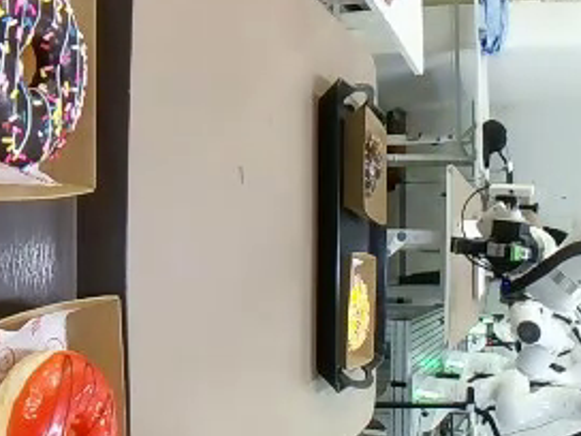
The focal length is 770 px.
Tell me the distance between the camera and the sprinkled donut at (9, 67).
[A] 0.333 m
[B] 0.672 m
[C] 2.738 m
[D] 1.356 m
A
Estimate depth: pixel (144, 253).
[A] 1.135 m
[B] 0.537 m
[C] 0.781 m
B
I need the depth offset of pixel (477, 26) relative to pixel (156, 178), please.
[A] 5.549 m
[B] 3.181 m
B
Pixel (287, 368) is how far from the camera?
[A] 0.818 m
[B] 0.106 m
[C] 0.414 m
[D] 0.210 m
A
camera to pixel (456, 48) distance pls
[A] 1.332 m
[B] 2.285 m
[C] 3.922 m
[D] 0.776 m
C
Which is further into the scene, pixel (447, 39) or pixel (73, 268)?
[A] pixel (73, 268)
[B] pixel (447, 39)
B
